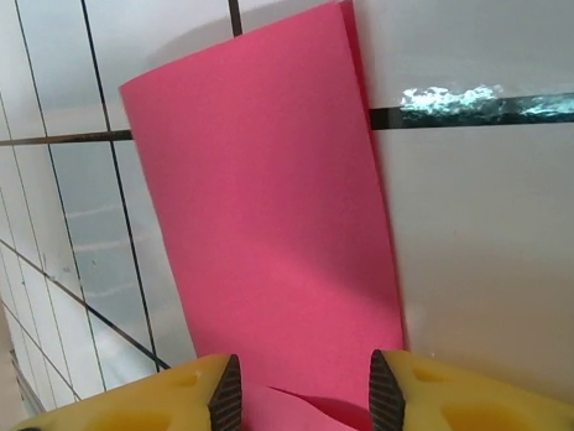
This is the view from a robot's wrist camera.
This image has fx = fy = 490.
The estimated depth of the paper at <259, 217> from the camera is 12.6 cm.
Along the camera's viewing axis, the spot at pixel <157, 278> is 19.6 cm out.
From where the picture was taken, the spot at pixel <353, 4> is about 8.8 cm away.
In this photo, of the spot at pixel <197, 295> and the spot at pixel <410, 68>, the more distant one is the spot at pixel <197, 295>.
From the viewpoint of this photo, the spot at pixel <562, 420> is 6.4 cm away.
Out of the spot at pixel <67, 263> and the spot at pixel <564, 387>, the one further from the camera is the spot at pixel <67, 263>.
